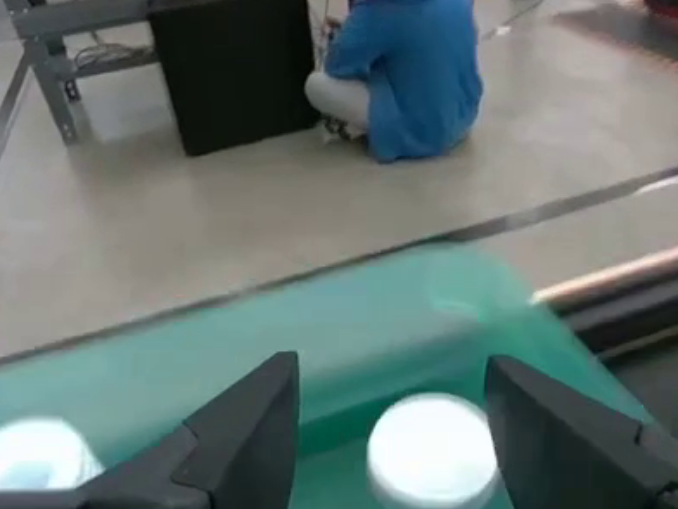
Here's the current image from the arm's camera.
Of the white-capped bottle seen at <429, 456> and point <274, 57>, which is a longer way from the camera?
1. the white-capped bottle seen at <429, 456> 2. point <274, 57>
2
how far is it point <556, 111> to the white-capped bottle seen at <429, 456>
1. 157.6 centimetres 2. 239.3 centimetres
2
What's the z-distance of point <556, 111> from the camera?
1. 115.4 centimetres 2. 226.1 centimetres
2
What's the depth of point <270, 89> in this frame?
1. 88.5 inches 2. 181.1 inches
1
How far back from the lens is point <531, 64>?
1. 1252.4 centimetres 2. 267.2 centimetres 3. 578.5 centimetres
2
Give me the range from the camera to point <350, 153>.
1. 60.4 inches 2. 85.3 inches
2
